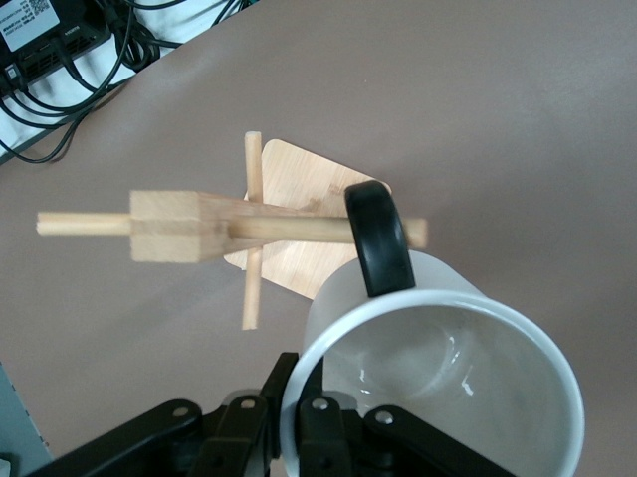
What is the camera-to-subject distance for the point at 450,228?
454mm

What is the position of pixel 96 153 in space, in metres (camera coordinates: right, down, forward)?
(-0.293, -0.116, 0.497)

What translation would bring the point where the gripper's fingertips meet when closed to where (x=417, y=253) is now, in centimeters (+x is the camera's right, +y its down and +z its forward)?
(5.4, -5.7, 1.0)

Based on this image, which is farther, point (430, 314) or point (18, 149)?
point (18, 149)

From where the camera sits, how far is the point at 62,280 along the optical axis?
1.675ft

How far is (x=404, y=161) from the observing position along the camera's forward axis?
0.46 m

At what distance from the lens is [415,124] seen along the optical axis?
1.483 ft

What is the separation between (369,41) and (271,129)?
0.512 feet

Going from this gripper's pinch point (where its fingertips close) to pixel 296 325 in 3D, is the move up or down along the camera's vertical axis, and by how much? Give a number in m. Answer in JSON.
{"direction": "down", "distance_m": 0.041}

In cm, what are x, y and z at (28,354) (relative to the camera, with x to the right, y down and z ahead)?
(-40.0, 15.3, 52.2)

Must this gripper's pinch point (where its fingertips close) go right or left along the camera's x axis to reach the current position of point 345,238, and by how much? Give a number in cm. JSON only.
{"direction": "right", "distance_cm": 1.9}

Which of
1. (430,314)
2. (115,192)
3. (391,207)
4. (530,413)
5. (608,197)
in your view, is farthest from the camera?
(115,192)

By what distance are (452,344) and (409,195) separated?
28.8cm

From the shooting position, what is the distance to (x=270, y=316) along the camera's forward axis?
0.48 metres

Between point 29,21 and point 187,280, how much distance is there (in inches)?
14.43

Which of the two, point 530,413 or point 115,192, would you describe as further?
point 115,192

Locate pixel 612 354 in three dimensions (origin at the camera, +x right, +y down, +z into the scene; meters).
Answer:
(0.336, 0.129, 0.441)

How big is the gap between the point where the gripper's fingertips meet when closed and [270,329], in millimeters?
327

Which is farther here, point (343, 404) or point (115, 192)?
point (115, 192)

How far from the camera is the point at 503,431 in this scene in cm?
15.3

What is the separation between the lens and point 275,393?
0.420ft

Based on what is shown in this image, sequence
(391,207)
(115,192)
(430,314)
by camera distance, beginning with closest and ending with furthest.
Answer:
(391,207) < (430,314) < (115,192)

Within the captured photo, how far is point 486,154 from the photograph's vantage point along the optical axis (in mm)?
446

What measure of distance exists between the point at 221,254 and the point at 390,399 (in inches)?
4.65

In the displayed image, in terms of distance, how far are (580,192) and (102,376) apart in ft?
2.10

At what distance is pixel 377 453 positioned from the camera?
10.6 centimetres

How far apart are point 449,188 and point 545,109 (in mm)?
139
